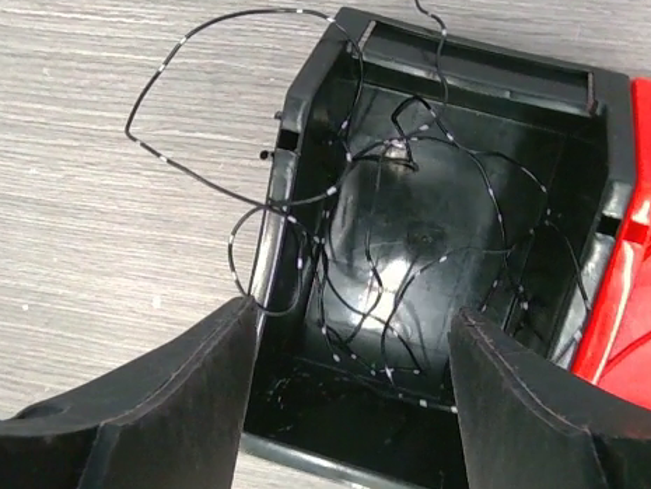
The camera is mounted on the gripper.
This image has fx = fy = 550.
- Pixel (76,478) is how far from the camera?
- Approximately 59 mm.
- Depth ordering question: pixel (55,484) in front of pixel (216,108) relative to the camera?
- Yes.
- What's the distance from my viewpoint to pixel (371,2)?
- Approximately 250 mm.
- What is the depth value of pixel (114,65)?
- Approximately 281 mm.
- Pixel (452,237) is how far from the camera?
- Approximately 260 mm.
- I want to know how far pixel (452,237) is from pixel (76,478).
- Approximately 221 mm.
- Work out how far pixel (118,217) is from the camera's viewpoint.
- Approximately 296 mm.
